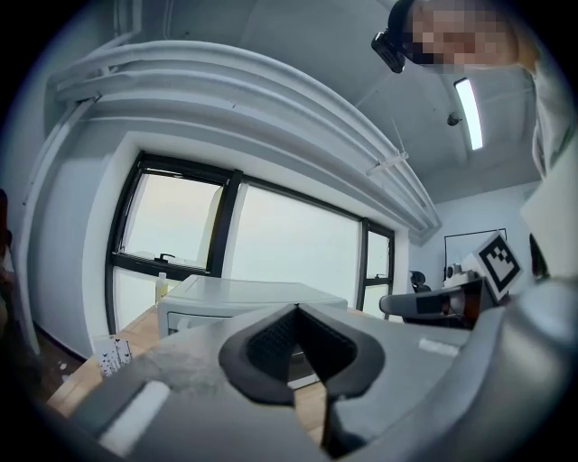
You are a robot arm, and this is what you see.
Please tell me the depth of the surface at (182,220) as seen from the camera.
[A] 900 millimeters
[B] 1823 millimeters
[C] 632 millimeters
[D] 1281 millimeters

[A]

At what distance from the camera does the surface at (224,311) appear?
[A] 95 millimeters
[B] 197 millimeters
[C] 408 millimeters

[B]

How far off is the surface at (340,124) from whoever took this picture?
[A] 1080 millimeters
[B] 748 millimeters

[B]

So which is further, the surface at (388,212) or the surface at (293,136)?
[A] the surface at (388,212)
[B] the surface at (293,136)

[A]

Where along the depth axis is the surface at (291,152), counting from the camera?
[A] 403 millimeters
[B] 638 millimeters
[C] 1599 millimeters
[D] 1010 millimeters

[D]

